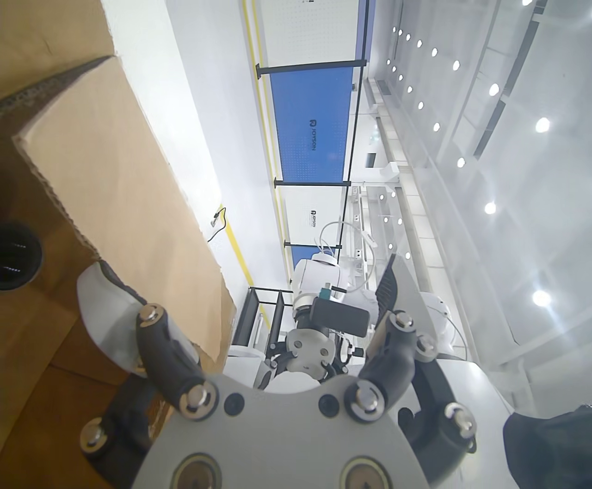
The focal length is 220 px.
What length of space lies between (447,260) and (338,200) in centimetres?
337.2

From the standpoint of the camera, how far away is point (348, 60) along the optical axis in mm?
2112

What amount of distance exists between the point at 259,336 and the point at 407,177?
5.63 metres

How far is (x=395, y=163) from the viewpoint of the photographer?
5.86 metres

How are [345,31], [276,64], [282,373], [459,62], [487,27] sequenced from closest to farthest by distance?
[282,373] → [345,31] → [276,64] → [487,27] → [459,62]

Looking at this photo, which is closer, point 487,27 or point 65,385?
point 65,385

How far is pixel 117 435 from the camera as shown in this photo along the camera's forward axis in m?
0.06

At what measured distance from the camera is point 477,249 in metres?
4.28

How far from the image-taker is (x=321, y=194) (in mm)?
3456

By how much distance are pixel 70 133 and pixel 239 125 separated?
7.890 ft

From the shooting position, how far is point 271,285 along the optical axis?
3.64 meters

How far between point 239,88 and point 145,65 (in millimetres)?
2171

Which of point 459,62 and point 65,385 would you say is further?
point 459,62

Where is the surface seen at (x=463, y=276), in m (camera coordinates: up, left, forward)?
(-0.598, -3.834, 4.552)

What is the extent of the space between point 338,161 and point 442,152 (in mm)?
3800

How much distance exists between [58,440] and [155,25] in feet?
1.85

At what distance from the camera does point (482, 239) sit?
4178 millimetres

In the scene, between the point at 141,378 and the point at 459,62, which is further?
the point at 459,62

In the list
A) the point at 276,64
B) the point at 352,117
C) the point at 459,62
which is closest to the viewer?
the point at 276,64

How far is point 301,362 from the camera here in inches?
11.86

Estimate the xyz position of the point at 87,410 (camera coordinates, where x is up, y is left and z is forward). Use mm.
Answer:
(-155, 187, 193)

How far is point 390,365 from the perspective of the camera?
6.8 cm

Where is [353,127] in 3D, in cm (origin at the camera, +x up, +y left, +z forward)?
(145.2, -84.2, 261.0)
